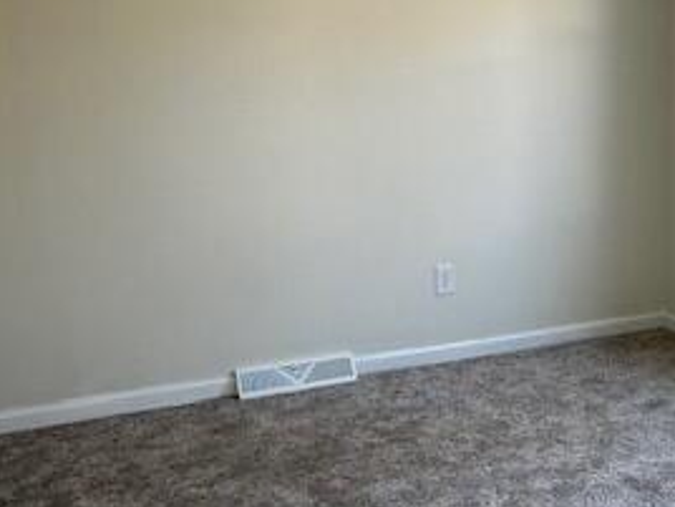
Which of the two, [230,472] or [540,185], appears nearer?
[230,472]

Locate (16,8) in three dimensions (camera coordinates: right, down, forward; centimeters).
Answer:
(-105, -81, 403)

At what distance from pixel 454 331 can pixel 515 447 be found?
0.97 meters

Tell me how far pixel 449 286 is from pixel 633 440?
112cm

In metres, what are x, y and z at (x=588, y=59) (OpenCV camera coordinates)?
(1.02, -0.79, 4.66)

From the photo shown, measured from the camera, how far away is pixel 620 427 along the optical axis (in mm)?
3932

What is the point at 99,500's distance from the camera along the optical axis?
3679mm

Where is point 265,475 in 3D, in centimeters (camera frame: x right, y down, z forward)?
(-21, 69, 375)

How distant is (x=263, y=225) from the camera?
4.42 metres

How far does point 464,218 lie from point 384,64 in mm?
701

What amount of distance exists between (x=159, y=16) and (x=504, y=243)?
1.61 meters

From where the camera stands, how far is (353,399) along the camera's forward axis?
435 cm

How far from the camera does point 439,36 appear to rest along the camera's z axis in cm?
447

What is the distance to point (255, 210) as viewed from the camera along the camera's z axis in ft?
14.5

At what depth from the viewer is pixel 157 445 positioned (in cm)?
406

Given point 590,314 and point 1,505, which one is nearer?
point 1,505

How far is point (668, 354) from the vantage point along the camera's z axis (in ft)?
15.2

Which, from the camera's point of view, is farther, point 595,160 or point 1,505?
point 595,160

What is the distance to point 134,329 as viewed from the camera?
436 centimetres

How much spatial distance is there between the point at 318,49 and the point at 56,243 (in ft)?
3.75

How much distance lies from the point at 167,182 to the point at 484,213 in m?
1.25
